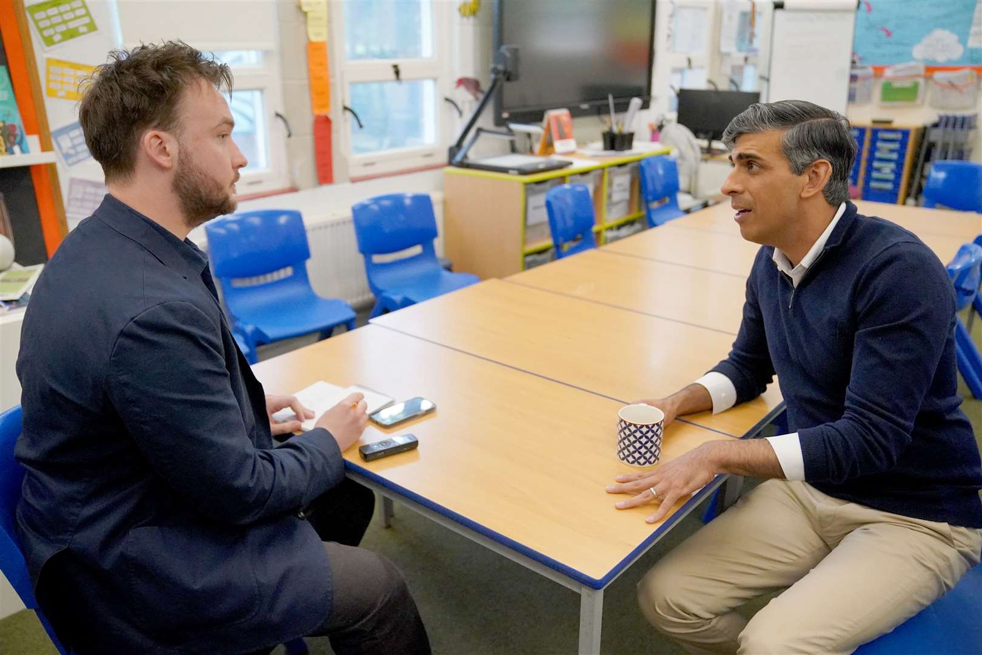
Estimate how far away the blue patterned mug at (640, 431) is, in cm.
147.9
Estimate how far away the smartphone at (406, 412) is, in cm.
170.1
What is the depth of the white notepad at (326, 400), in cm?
177.2
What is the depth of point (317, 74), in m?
3.77
